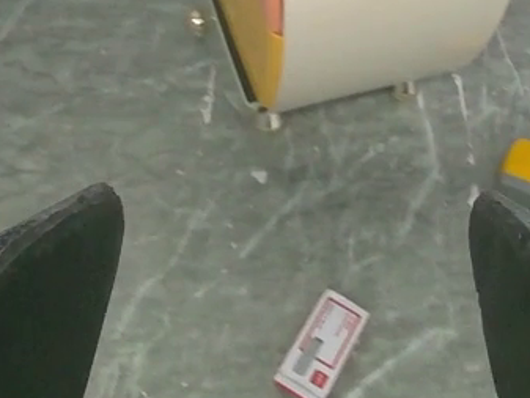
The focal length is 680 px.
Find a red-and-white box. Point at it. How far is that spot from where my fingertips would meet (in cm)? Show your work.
Where the fingertips would meet: pixel (292, 197), depth ≈ 14.9 cm
Red-and-white box: pixel (334, 326), depth ≈ 47.9 cm
Ahead = object depth − fingertip depth = 47.9 − 14.9 = 33.0 cm
Right of the fingertips ≈ 1.6 cm
Down from the fingertips ≈ 13.0 cm
Total distance = √(ahead² + right² + down²) = √(33.0² + 1.6² + 13.0²) = 35.5 cm
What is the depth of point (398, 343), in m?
0.494
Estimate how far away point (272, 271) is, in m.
0.510
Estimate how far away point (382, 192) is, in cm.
55.5
